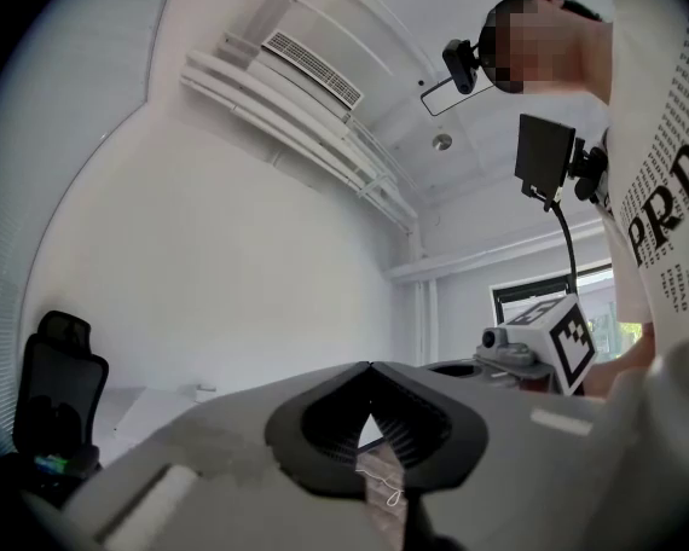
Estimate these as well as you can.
Prompt: From this vantage point, how far off is the point at <480, 288>? Roughly is fine.
Response: roughly 1.8 metres

Prompt: what is distance between the point at <480, 288> and the point at <416, 335>
Roughly is fine.
Response: roughly 0.9 metres

Prompt: how far away is the point at <216, 167> from the camera in this shot
Roughly is fine.
Response: roughly 1.3 metres

Prompt: What depth does the camera see the point at <444, 169> at? Roughly is fine.
Response: roughly 2.0 metres

Prompt: What distance separates the point at <416, 335> from the camera? Roughly is fine.
Response: roughly 2.1 metres

